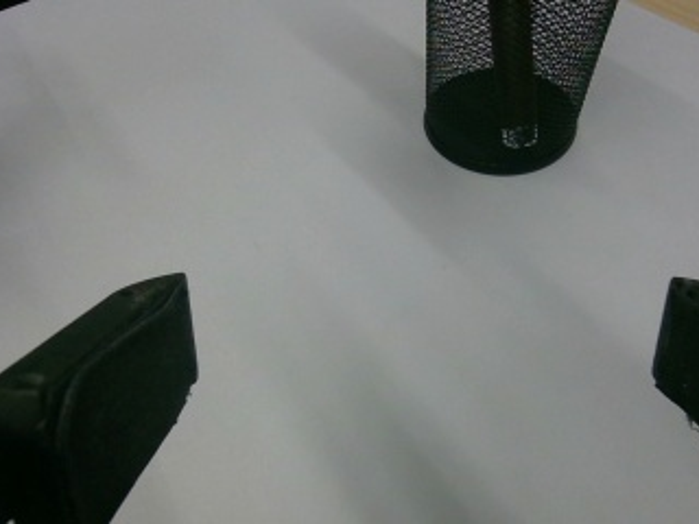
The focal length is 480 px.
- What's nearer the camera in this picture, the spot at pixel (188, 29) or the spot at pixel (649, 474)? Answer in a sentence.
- Between the spot at pixel (188, 29) and the spot at pixel (649, 474), the one more in the foreground is the spot at pixel (649, 474).
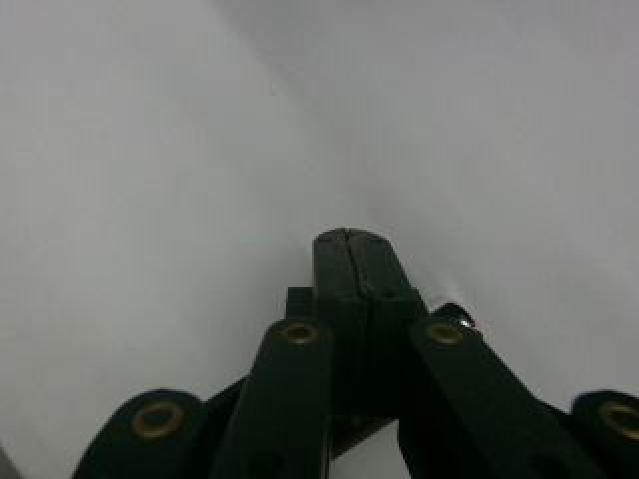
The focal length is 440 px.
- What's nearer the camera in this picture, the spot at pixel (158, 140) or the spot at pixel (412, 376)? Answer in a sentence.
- Between the spot at pixel (158, 140) and the spot at pixel (412, 376), the one more in the foreground is the spot at pixel (412, 376).
